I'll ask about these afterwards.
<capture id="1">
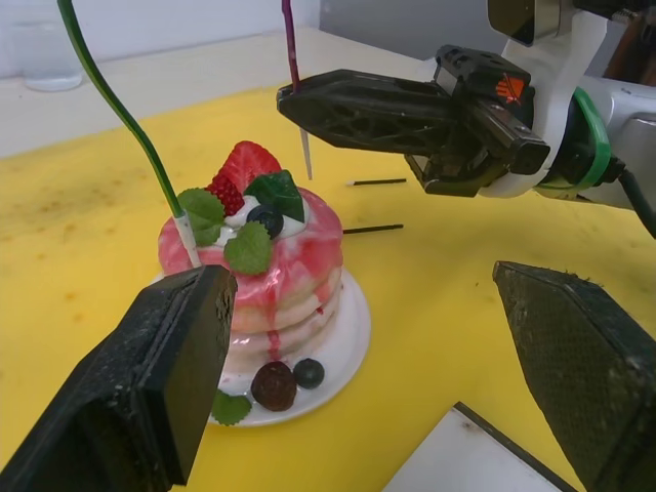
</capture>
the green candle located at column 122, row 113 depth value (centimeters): 11.3
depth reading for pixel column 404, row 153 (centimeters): 18.2
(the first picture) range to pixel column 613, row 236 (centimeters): 31.0
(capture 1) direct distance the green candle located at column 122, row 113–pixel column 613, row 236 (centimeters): 34.1
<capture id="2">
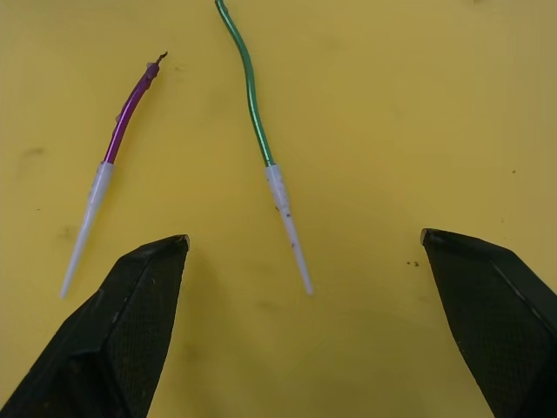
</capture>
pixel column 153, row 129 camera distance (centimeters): 12.5
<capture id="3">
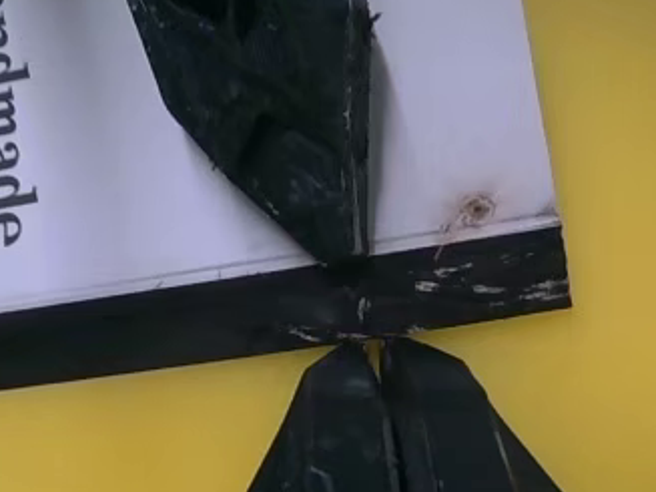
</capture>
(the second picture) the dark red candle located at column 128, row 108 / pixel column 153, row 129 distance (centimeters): 1.1
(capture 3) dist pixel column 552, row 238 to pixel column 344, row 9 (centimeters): 3.9
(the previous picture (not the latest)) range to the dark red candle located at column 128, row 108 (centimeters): 12.1
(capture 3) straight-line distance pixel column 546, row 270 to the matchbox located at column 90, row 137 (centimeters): 6.7
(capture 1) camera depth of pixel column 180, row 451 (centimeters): 6.4
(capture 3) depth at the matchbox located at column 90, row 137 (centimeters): 11.5
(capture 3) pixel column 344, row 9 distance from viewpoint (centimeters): 9.7
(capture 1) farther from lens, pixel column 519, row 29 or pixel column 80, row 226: pixel column 80, row 226
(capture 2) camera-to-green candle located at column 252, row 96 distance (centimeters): 12.8
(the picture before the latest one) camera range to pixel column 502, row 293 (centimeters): 6.8
